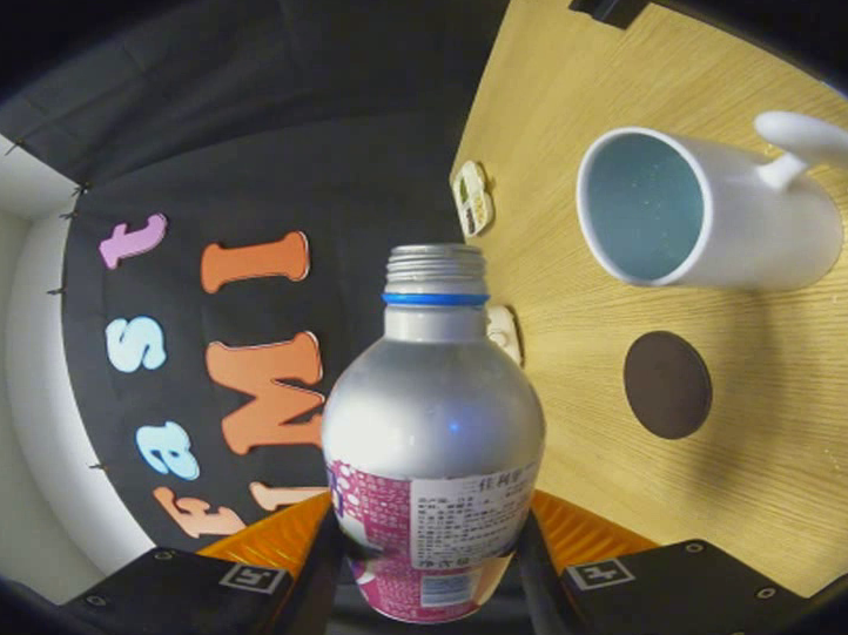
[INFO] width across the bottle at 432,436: 57 millimetres
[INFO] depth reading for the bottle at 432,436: 83 millimetres
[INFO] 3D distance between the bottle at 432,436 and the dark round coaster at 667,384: 188 millimetres
